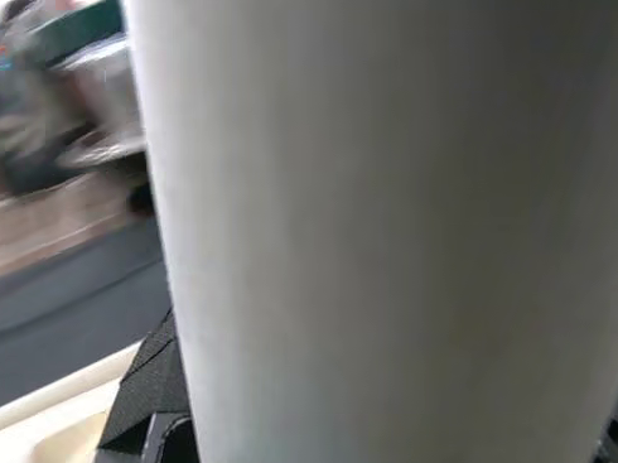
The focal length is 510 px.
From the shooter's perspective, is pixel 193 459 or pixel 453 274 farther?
pixel 193 459

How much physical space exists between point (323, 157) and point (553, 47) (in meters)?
0.018

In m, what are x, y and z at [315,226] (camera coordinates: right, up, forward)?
(0.001, 0.000, 0.042)

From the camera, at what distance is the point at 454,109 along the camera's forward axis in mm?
37

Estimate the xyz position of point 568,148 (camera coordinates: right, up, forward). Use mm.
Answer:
(20, 6, 39)

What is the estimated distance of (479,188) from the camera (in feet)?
0.131

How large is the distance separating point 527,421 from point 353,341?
21 mm

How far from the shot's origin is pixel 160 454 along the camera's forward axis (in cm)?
6.1

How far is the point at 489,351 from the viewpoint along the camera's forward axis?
0.047m

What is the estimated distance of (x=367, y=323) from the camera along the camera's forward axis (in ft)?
0.149

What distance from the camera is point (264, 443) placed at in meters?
0.055

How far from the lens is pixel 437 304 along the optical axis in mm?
44

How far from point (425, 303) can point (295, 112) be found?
1.9cm

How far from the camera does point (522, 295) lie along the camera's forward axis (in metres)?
0.045

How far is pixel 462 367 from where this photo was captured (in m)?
0.048

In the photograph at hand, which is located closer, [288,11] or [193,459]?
[288,11]

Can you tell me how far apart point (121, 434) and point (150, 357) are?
0.013 meters

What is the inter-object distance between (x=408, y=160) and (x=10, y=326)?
622mm

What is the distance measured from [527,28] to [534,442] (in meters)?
0.042

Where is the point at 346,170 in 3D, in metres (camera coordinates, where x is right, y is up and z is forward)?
(0.003, 0.005, 0.040)

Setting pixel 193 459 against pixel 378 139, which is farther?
pixel 193 459
